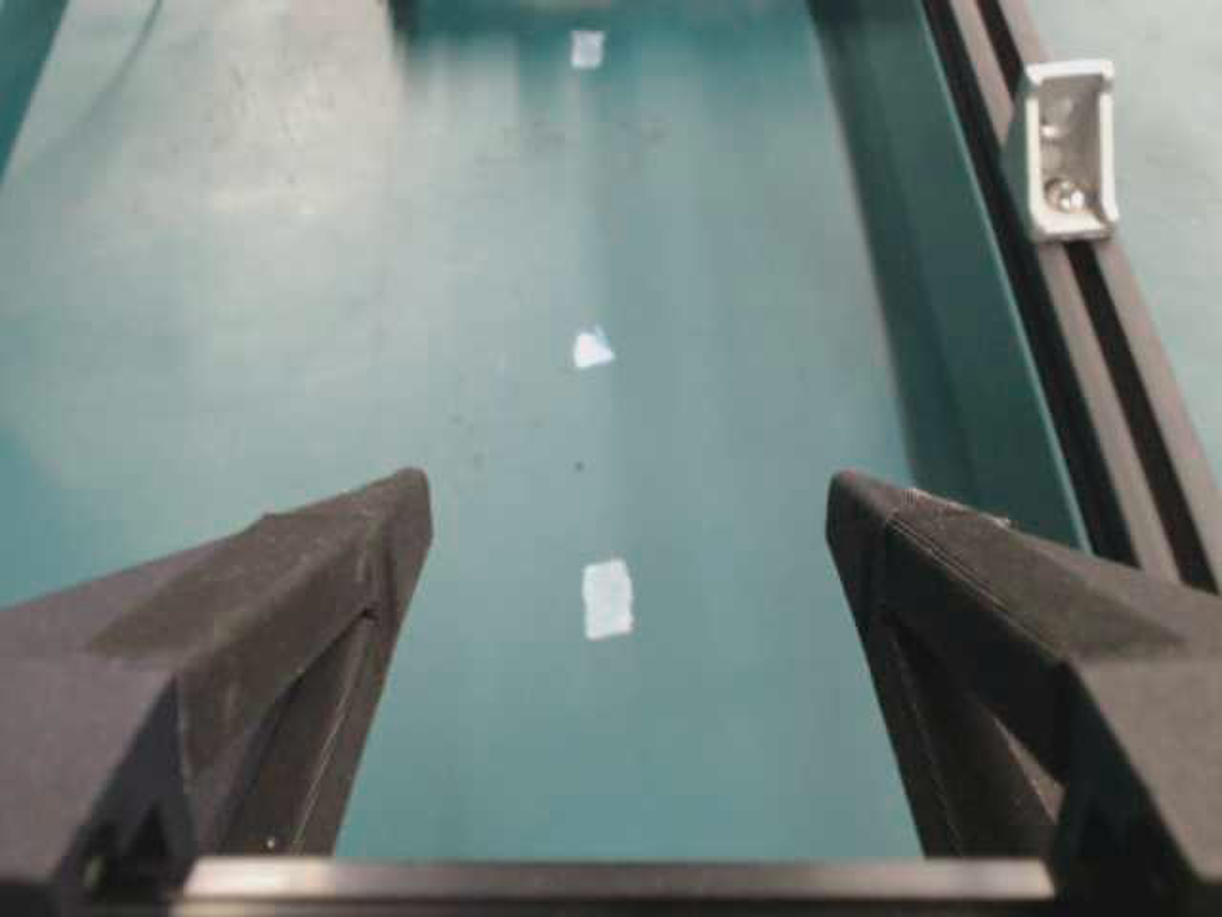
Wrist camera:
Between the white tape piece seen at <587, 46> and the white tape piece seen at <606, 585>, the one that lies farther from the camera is the white tape piece seen at <587, 46>.
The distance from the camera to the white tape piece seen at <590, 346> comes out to 31 cm.
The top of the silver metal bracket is 6 cm above the table.
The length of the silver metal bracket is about 4 cm.
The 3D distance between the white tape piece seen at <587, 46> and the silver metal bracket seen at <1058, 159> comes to 16 cm.
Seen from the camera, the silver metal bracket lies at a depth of 28 cm.
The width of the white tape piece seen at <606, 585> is 1 cm.
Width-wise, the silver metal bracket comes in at 2 cm.
